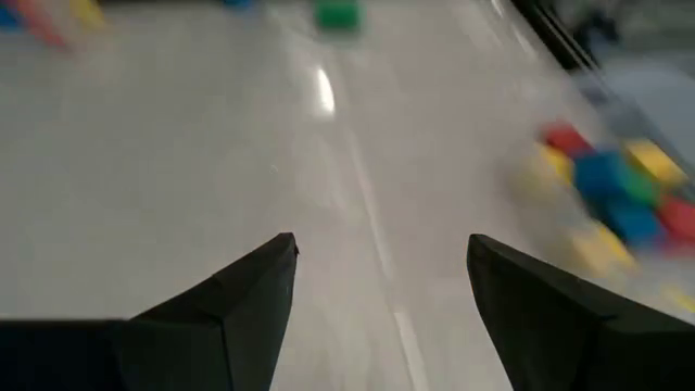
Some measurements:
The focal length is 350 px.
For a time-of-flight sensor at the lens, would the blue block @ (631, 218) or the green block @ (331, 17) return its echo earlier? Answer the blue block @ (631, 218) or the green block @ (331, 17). the blue block
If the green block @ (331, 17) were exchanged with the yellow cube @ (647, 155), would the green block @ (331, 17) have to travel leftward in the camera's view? no
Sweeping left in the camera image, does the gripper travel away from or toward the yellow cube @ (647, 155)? away from
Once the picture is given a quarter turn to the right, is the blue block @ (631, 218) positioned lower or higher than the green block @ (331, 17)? lower
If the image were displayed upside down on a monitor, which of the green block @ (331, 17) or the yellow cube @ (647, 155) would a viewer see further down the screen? the green block
